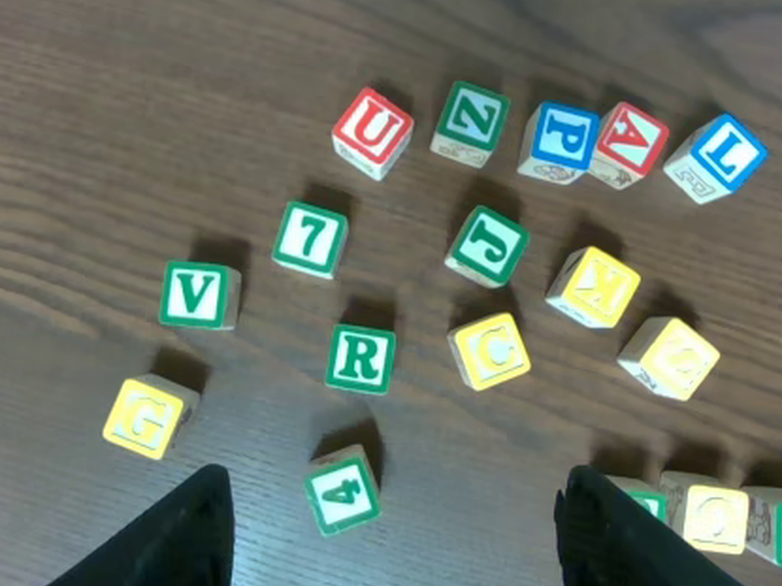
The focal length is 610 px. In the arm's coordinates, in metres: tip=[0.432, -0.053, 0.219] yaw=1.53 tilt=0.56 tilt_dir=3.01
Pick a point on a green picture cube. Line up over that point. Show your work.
Green picture cube: pixel (358, 358)
Spot straight below the gripper: (364, 397)
Gap right in the picture ≈ -0.003 m
Gap up in the picture ≈ 0.018 m
Picture right, in the arm's axes = (cos(yaw), sin(yaw)) = (cos(1.53), sin(1.53)) = (0.041, 0.999)
Picture up, in the arm's axes = (-sin(yaw), cos(yaw)) = (-0.999, 0.041)
Move = gap right × picture right + gap up × picture up = -0.003 × (0.041, 0.999) + 0.018 × (-0.999, 0.041) = (-0.018, -0.002) m
Goal = tip + move = (0.432, -0.053) + (-0.018, -0.002) = (0.414, -0.055) m
Distance to move = √((-0.018)² + (-0.002)²) = 0.018 m
Lined up before moving (within 0.02 m)? 0.018 < 0.02, so yes
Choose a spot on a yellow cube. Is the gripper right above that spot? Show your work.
Yellow cube: pixel (485, 341)
Spot straight below the gripper: (364, 397)
Gap right in the picture ≈ 0.057 m
Gap up in the picture ≈ 0.026 m
Picture right, in the arm's axes = (cos(yaw), sin(yaw)) = (cos(1.53), sin(1.53)) = (0.041, 0.999)
Picture up, in the arm's axes = (-sin(yaw), cos(yaw)) = (-0.999, 0.041)
Move = gap right × picture right + gap up × picture up = 0.057 × (0.041, 0.999) + 0.026 × (-0.999, 0.041) = (-0.024, 0.058) m
Goal = tip + move = (0.432, -0.053) + (-0.024, 0.058) = (0.408, 0.005) m
Distance to move = √((-0.024)² + 0.058²) = 0.063 m
Lined up (within 0.02 m)? 0.063 ≥ 0.02, so no
